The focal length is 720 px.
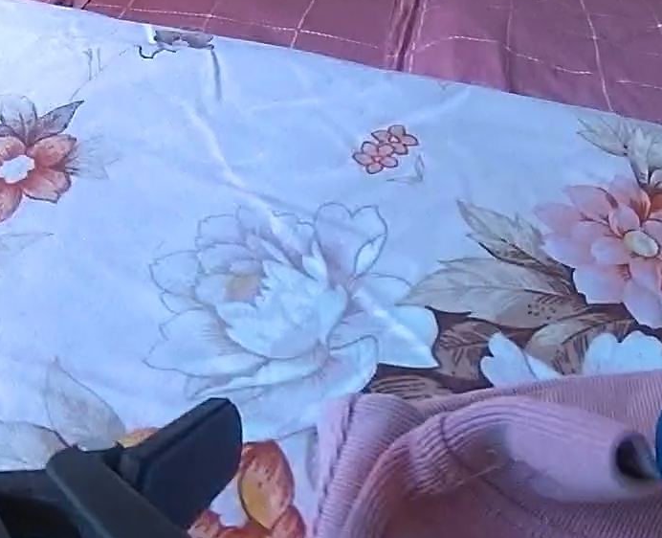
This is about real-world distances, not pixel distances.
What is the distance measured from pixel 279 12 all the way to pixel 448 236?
940mm

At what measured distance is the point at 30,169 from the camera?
0.971ft

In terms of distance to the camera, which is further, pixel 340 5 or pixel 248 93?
pixel 340 5

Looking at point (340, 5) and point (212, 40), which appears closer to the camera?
point (212, 40)

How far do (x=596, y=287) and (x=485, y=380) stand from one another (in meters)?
0.07

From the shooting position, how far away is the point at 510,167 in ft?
1.08

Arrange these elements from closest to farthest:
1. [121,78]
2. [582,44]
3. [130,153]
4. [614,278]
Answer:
[614,278], [130,153], [121,78], [582,44]

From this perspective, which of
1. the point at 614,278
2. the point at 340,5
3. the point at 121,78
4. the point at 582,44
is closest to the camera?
the point at 614,278

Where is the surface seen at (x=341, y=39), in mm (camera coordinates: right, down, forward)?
(9, -351, 1060)

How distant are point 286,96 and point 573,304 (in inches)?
7.03

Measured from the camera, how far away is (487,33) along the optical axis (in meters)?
1.00

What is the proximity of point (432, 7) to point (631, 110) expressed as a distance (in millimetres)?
387

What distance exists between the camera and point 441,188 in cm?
31.3

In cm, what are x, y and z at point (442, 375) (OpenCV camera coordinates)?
(3.7, 3.6, 23.9)

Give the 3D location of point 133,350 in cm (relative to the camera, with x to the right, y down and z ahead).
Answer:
(-6.8, 2.8, 23.6)

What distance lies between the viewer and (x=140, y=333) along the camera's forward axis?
241mm

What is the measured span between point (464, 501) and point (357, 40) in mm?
979

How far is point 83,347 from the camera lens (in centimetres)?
23.4

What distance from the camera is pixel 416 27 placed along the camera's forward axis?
1.07 m

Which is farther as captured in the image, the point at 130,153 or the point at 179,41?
the point at 179,41

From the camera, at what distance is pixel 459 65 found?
92.2 cm

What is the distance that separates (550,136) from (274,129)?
0.14 meters

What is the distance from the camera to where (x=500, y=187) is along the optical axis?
0.32 meters
